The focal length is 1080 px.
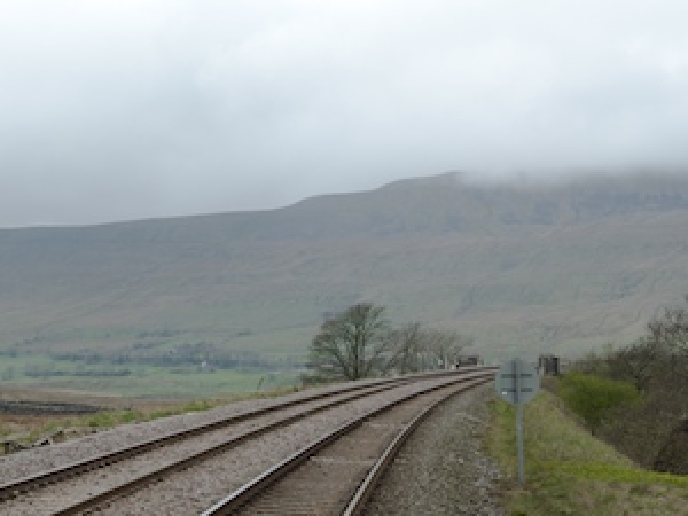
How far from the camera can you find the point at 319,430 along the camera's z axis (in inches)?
1182

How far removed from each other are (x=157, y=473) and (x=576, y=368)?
62.6 m

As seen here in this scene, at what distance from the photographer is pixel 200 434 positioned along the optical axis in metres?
28.7

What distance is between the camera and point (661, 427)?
4721 cm

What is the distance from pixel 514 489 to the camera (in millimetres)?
20722

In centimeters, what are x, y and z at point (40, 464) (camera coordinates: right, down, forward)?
(-603, 410, 2104)

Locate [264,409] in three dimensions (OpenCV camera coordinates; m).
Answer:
(-2.91, 5.52, 39.17)

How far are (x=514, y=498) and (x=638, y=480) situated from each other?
10.3ft

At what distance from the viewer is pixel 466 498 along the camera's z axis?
61.8 feet

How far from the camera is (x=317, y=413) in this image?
37.2 metres

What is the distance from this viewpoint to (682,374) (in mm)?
52087

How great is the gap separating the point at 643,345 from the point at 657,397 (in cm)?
819

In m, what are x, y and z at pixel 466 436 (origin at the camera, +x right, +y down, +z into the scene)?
(3.41, 5.03, 30.49)

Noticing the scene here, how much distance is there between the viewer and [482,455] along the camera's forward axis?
1037 inches

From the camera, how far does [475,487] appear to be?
67.3 ft

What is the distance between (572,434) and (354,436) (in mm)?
9173
